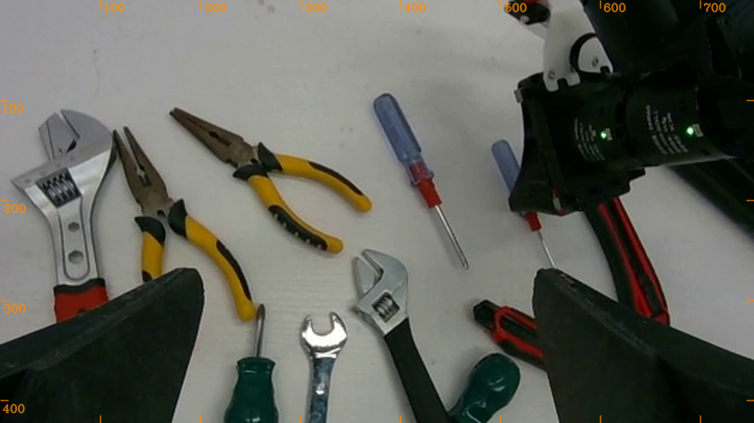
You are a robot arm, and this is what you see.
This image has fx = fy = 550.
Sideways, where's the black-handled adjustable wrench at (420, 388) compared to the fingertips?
Right: 1.1 in.
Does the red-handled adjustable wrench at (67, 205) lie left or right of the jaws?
Left.
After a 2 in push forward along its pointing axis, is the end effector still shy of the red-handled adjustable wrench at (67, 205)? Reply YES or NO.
YES.
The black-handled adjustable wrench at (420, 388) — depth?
14.9 in.
